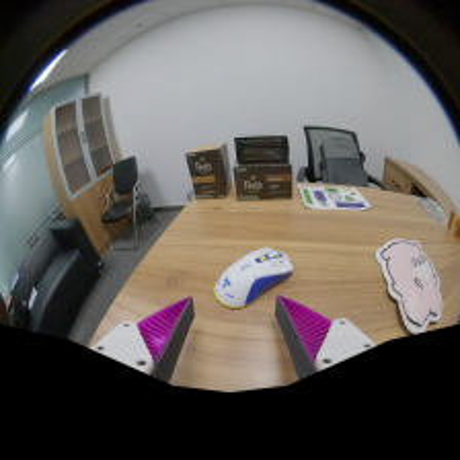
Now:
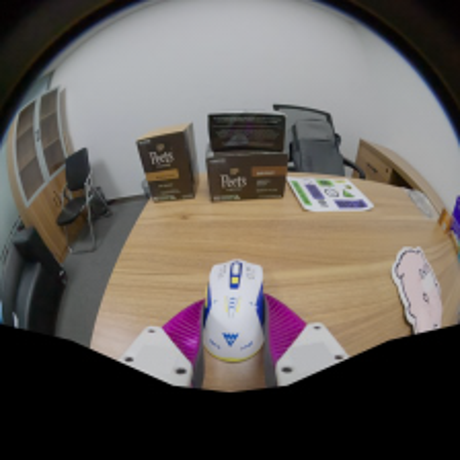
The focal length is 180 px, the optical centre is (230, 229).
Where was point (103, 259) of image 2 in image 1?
[143, 254]
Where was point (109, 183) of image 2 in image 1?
[156, 192]
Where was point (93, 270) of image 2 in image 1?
[132, 261]
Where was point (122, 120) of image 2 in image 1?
[168, 138]
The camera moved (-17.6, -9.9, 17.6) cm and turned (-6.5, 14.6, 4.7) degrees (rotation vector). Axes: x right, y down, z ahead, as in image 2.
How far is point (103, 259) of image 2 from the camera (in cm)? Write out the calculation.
Match in image 1: (143, 254)
Lens distortion: too large to triangulate
Estimated depth ≈ 130.5 cm
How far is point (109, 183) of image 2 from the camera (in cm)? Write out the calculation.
Match in image 1: (156, 192)
Lens distortion: too large to triangulate
Estimated depth ≈ 171.5 cm
